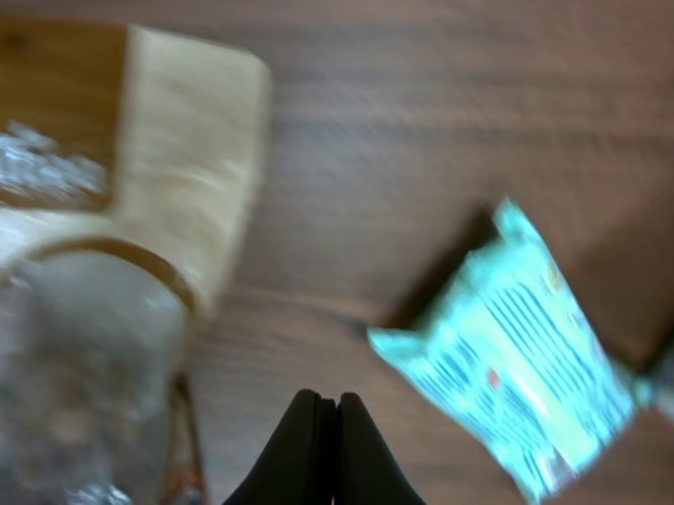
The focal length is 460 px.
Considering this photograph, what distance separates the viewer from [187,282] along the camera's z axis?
0.156m

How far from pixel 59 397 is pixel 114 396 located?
0.017 m

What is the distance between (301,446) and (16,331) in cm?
12.1

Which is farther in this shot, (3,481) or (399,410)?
(399,410)

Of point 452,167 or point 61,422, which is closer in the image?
point 61,422

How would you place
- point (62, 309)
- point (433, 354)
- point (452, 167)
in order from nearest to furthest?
point (62, 309) < point (433, 354) < point (452, 167)

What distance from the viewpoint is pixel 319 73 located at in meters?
0.172

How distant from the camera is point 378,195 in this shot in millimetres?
184

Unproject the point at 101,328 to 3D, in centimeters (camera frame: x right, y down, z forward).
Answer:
(-7.7, 2.5, 14.6)

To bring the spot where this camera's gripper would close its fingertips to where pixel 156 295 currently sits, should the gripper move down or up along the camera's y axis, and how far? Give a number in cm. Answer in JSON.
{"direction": "up", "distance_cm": 2.0}

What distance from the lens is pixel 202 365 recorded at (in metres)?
0.182

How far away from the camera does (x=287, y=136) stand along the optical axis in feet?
0.569

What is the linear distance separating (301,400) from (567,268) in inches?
6.51

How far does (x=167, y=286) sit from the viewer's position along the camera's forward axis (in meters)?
0.153

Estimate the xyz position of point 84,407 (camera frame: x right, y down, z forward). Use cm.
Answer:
(-8.2, 5.1, 14.6)

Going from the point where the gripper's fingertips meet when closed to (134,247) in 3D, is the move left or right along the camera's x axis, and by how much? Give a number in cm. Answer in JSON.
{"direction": "left", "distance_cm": 6.3}

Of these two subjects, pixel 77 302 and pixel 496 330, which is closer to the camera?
pixel 77 302

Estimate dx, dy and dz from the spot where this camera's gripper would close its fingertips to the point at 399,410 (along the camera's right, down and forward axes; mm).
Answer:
(31, 36, 108)

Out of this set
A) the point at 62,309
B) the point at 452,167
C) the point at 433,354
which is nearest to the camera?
the point at 62,309

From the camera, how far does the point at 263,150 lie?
17.3 cm

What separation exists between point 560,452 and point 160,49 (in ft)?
0.738

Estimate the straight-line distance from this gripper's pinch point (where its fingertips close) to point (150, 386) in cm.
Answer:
8.5

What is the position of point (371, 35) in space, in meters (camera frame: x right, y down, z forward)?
(0.013, -0.082, 0.173)

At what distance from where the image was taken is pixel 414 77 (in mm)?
179

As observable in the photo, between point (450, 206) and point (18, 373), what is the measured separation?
16.7 centimetres

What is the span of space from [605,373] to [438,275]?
0.254 feet

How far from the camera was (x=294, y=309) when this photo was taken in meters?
0.185
